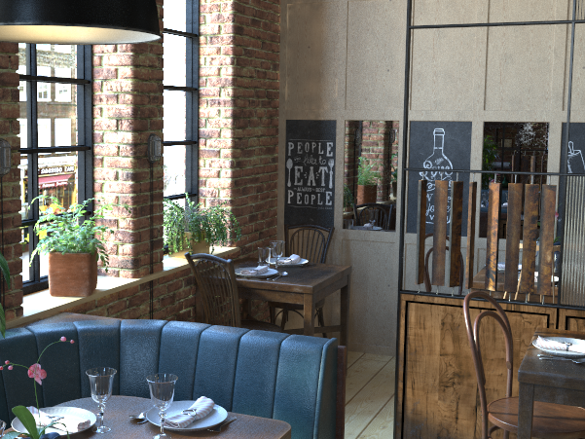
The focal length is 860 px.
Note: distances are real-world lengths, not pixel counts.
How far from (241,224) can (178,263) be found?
0.85m

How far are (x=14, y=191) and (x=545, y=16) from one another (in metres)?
3.60

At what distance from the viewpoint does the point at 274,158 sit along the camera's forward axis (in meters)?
6.15

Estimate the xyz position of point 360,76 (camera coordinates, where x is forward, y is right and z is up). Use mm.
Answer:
(5960, 464, 989)

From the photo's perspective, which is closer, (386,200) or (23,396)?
(23,396)

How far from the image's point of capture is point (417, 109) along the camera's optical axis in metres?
5.85

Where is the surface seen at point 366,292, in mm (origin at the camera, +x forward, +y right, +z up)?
(6108, 519, -515)

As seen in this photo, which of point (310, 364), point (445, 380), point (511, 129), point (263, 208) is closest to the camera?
point (310, 364)

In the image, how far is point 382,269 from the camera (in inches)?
238

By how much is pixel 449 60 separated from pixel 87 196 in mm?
2637

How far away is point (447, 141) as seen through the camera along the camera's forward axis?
580cm

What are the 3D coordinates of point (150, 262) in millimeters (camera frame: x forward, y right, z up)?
(4564, -763, -229)

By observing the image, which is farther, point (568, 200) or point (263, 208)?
point (263, 208)

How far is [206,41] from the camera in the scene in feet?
18.0

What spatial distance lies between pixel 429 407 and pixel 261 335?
49.5 inches

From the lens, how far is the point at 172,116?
5311mm

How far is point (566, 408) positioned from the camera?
12.2ft

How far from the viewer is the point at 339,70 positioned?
19.7ft

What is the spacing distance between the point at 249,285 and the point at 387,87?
72.1 inches

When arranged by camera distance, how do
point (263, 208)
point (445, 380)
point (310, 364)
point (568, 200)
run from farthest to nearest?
point (263, 208), point (445, 380), point (568, 200), point (310, 364)

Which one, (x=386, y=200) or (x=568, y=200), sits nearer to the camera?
(x=568, y=200)

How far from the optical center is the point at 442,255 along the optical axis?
4.12 m

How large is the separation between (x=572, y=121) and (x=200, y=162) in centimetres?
237
